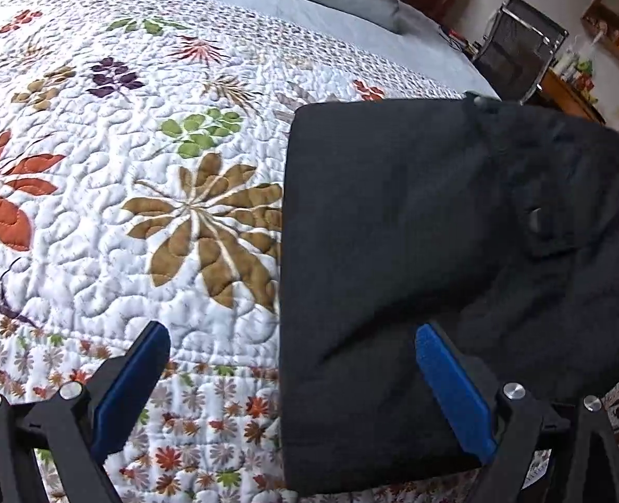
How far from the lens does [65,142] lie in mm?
189

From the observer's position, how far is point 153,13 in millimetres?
385

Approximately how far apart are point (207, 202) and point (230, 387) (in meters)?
0.131

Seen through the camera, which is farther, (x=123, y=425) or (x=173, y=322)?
(x=173, y=322)

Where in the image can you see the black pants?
[421,262]

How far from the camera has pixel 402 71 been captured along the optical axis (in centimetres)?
61.5

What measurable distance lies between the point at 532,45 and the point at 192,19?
1.432m

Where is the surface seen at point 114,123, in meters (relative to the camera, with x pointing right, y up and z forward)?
(-0.170, 0.112, 0.225)

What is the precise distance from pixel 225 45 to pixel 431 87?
47.5 cm

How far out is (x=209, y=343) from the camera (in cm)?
16.9

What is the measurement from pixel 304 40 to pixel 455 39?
1609 millimetres

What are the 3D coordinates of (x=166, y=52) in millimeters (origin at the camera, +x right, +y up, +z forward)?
(-191, 269, 338)

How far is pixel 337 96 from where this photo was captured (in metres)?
0.439

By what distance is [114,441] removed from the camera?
0.061 metres

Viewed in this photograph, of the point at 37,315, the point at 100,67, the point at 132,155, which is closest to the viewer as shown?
the point at 37,315

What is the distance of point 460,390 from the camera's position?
0.266 feet

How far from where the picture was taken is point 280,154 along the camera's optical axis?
297 millimetres

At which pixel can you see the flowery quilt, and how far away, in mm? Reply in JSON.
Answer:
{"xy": [82, 209], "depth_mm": 170}

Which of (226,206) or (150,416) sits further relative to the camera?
(226,206)
